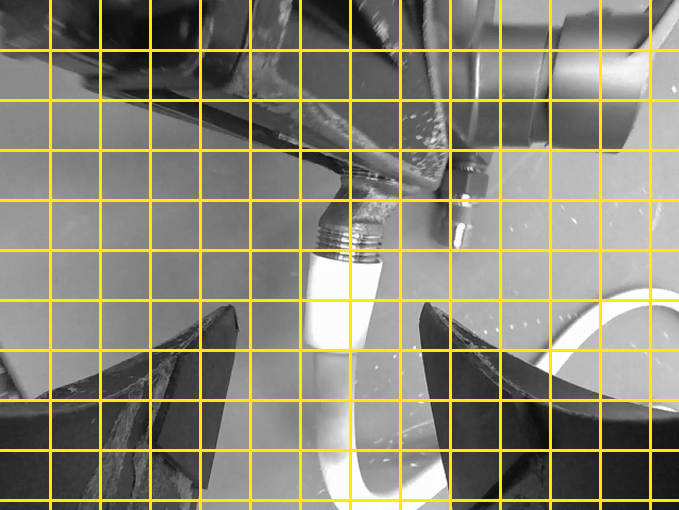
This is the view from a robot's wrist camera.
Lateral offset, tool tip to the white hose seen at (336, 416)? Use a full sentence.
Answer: Laterally, the white hose seen at (336, 416) lies away from the gripper tips by 3 mm to the right.
